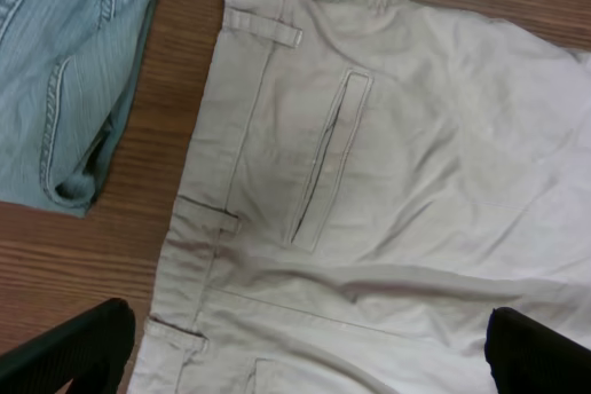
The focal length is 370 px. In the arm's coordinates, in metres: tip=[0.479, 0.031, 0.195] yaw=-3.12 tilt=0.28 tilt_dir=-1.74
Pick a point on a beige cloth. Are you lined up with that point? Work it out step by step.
Beige cloth: at (430, 180)
Where the gripper would land: (297, 185)
Offset right in the picture ≈ 0.105 m
Offset up in the picture ≈ 0.005 m
Picture right, in the arm's axes = (cos(yaw), sin(yaw)) = (cos(-3.12), sin(-3.12)) = (-1.000, -0.022)
Picture up, in the arm's axes = (-sin(yaw), cos(yaw)) = (0.022, -1.000)
Move = offset right × picture right + offset up × picture up = 0.105 × (-1.000, -0.022) + 0.005 × (0.022, -1.000) = (-0.105, -0.007) m
Target = tip + move = (0.479, 0.031) + (-0.105, -0.007) = (0.374, 0.024) m
Distance to move = √((-0.105)² + (-0.007)²) = 0.105 m
Lined up (within 0.02 m)? 0.105 ≥ 0.02, so no
